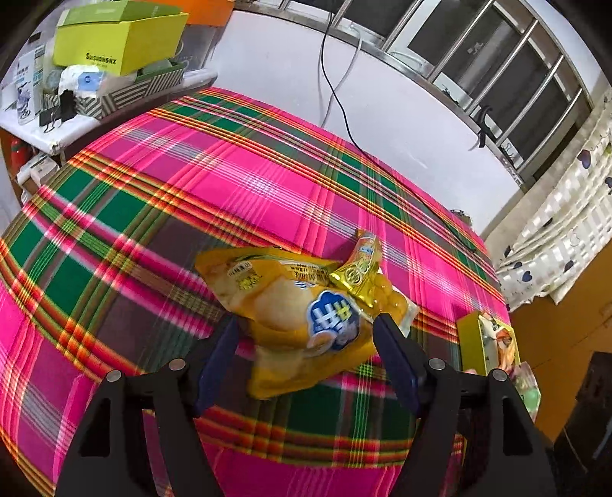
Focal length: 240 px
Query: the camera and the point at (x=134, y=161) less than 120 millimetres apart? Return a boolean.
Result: false
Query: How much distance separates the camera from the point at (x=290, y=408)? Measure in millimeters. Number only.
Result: 127
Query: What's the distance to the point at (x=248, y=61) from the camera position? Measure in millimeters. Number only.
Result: 445
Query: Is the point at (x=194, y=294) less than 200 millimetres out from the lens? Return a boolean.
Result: true
